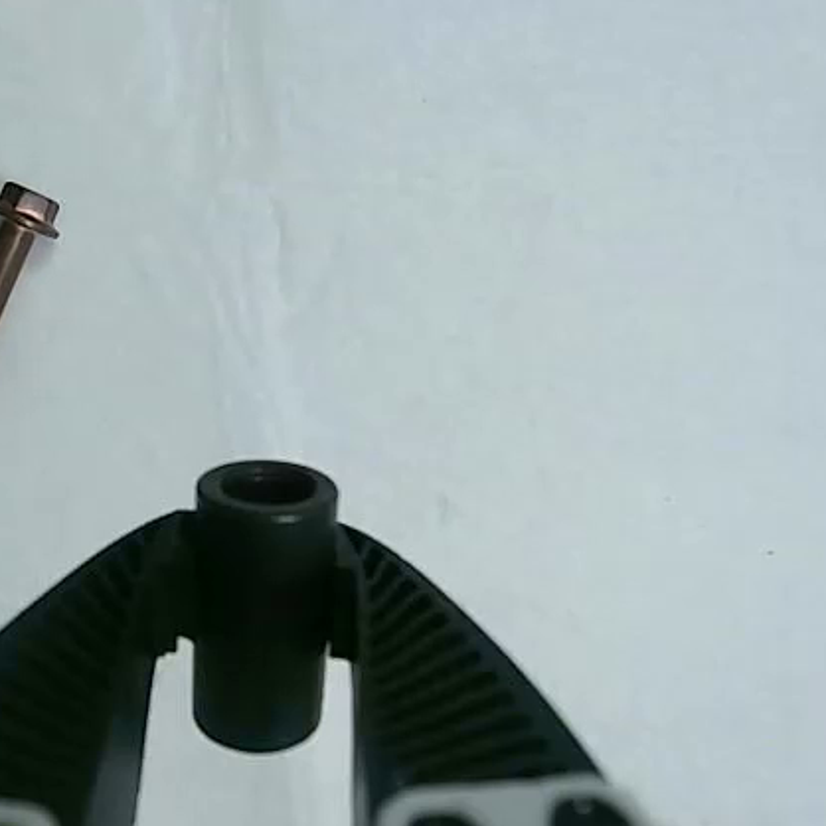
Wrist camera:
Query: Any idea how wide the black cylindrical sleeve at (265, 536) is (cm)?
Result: Approx. 1.9 cm.
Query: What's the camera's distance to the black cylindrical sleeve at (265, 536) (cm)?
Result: Approx. 12.3 cm.
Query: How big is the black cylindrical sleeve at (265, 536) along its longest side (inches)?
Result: Approx. 1.7 in.
